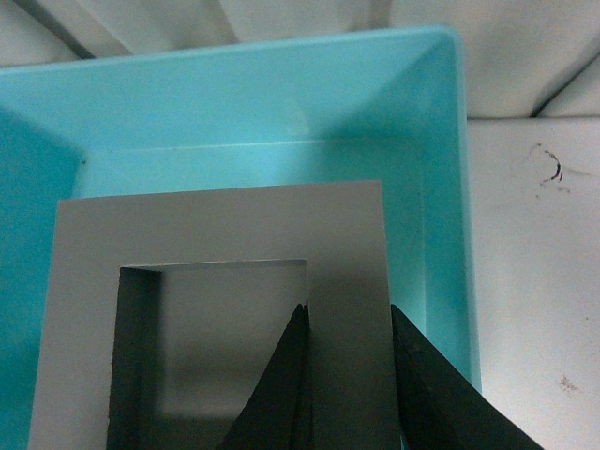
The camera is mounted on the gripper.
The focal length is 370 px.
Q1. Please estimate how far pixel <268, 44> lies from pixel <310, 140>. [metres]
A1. Pixel <268, 44> and pixel <310, 140> sit about 0.102 m from each other.

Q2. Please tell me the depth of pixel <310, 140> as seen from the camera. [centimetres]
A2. The estimated depth of pixel <310, 140> from the camera is 29.1 cm.

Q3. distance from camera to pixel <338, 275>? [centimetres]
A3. In this image, the depth of pixel <338, 275> is roughly 9.0 cm.

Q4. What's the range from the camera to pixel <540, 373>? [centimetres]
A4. Pixel <540, 373> is at a depth of 22.8 cm.

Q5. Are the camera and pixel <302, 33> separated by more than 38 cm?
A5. No

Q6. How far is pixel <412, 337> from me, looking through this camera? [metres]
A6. Pixel <412, 337> lies at roughly 0.083 m from the camera.

